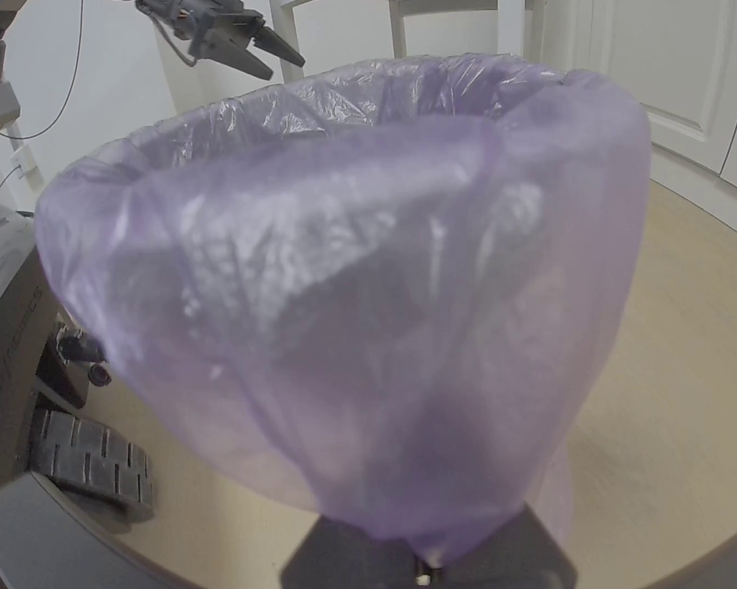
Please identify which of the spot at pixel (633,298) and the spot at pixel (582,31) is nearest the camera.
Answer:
spot at pixel (633,298)
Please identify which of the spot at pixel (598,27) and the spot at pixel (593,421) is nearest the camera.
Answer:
spot at pixel (593,421)
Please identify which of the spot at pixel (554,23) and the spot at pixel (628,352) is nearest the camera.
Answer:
spot at pixel (628,352)
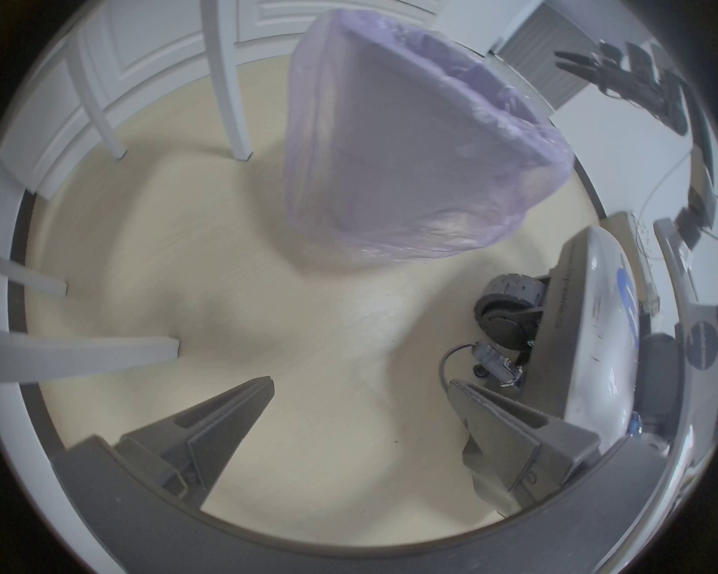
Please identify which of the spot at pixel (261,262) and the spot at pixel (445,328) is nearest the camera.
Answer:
spot at pixel (261,262)
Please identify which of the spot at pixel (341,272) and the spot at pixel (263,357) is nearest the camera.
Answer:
spot at pixel (263,357)
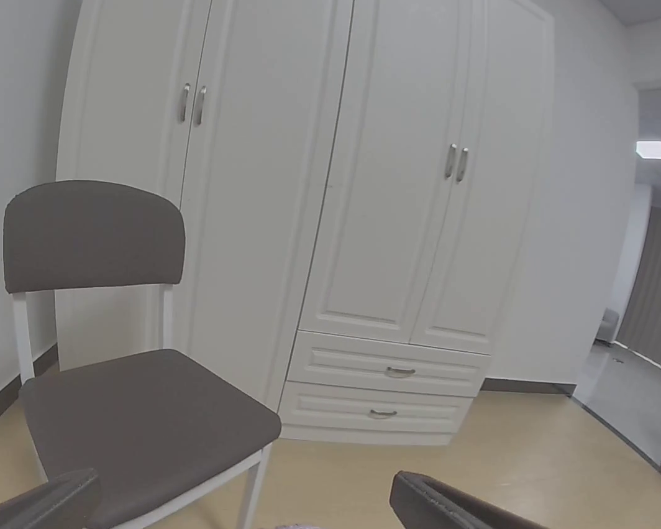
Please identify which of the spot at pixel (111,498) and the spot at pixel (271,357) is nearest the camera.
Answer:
spot at pixel (111,498)
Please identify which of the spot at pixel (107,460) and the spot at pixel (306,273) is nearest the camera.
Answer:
spot at pixel (107,460)
